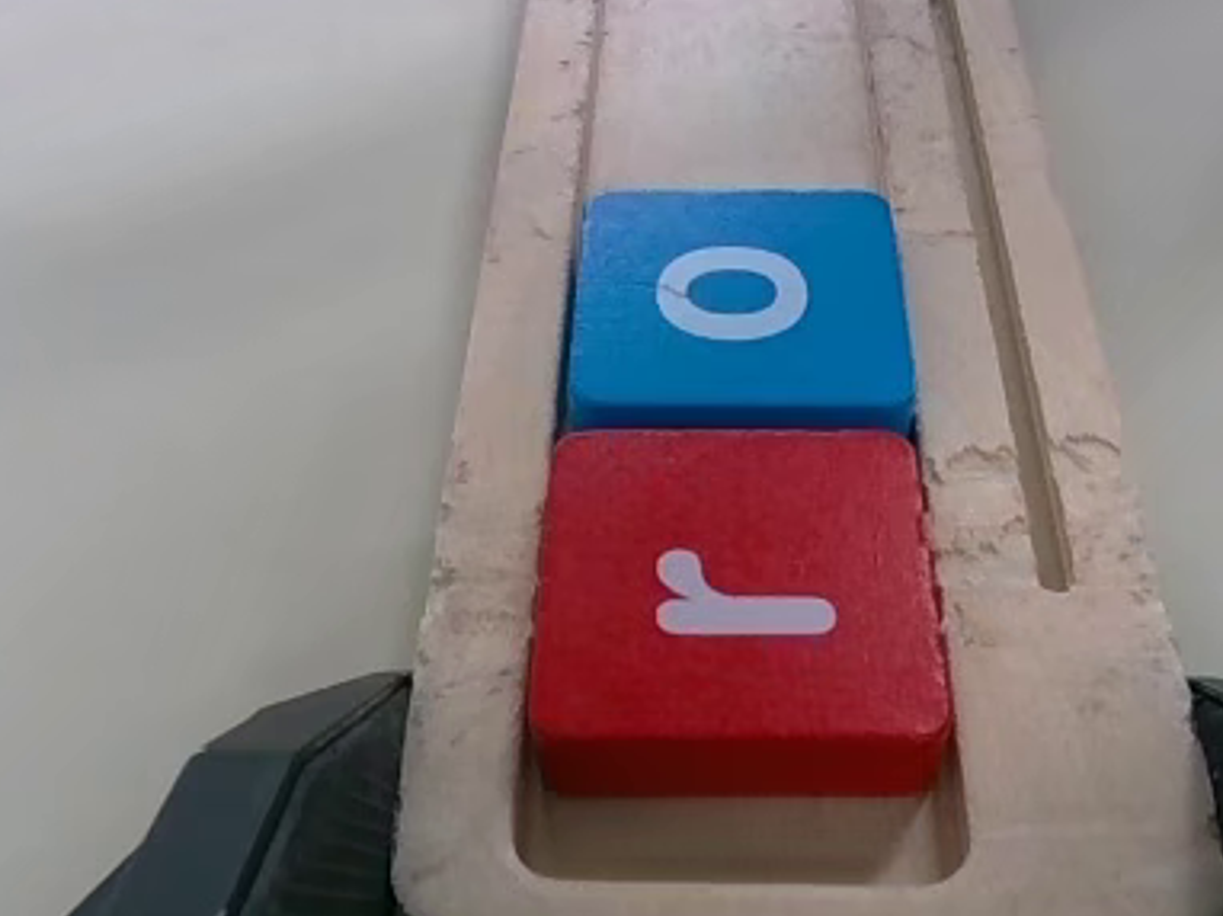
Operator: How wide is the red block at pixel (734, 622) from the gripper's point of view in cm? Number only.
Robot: 3.2
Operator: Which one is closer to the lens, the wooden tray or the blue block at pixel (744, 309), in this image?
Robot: blue block
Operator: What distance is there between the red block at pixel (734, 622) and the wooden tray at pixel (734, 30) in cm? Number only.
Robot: 10.6
